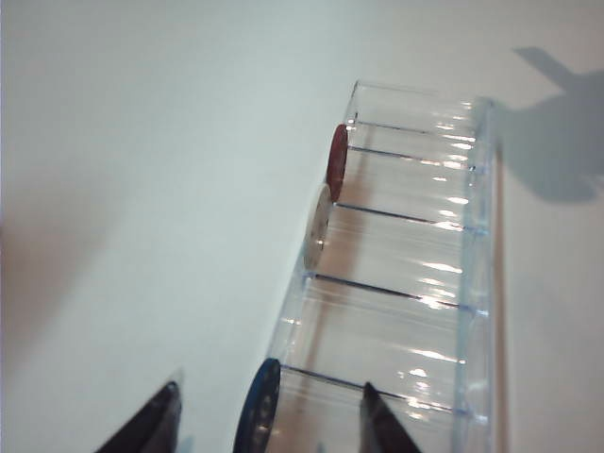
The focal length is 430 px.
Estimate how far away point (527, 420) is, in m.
0.157
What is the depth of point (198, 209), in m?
0.220
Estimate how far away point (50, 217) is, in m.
0.218
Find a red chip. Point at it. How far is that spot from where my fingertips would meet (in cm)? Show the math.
Where the fingertips would meet: pixel (268, 399), depth ≈ 9.5 cm
Red chip: pixel (336, 165), depth ≈ 19.9 cm
Forward = object depth - fingertip depth = 19.9 - 9.5 = 10.4 cm
Right of the fingertips ≈ 2.2 cm
Down from the fingertips ≈ -6.7 cm
Distance = sqrt(forward^2 + right^2 + down^2) = sqrt(10.4^2 + 2.2^2 + (-6.7)^2) = 12.6 cm
